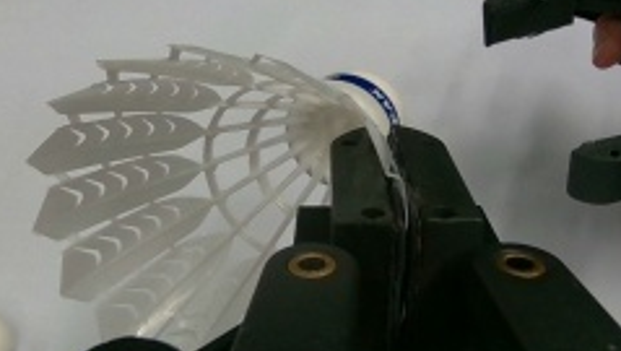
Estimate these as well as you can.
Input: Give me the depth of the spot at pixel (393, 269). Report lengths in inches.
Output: 3.1
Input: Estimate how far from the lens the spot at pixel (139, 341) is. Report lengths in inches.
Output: 2.5
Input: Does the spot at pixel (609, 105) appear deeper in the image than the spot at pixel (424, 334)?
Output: yes
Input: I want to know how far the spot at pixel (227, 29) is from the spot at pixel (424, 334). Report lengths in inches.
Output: 12.1
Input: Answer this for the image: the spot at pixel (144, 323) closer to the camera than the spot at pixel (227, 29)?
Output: yes
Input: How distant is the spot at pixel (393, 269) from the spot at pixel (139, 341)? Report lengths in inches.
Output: 1.4
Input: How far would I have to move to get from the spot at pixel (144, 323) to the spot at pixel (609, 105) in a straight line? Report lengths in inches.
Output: 12.2
